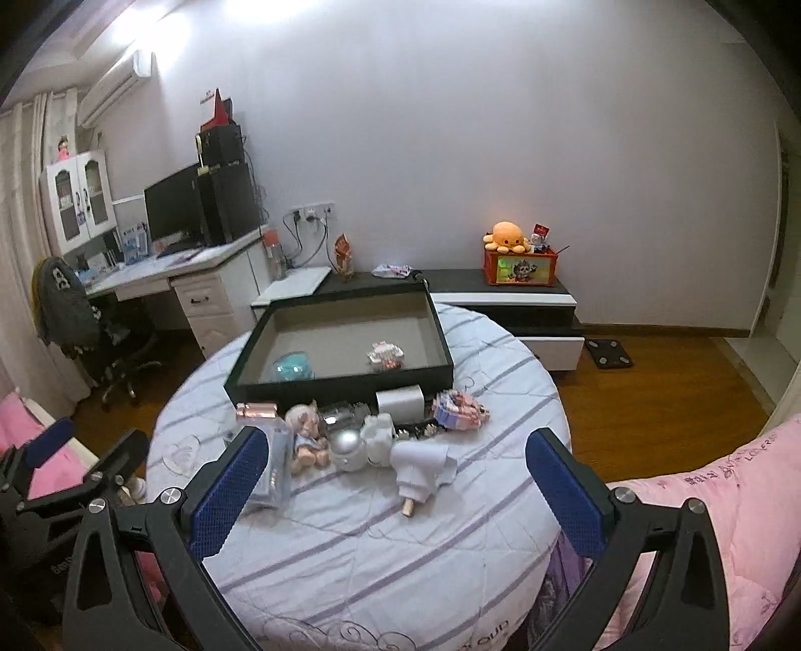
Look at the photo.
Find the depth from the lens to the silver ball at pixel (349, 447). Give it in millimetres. 280 millimetres
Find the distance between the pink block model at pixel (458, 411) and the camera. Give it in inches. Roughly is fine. 12 inches
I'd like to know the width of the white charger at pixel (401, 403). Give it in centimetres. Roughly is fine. 5 centimetres
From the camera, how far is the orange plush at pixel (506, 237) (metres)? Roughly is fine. 1.21 metres
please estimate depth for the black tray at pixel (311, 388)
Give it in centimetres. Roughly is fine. 34 centimetres
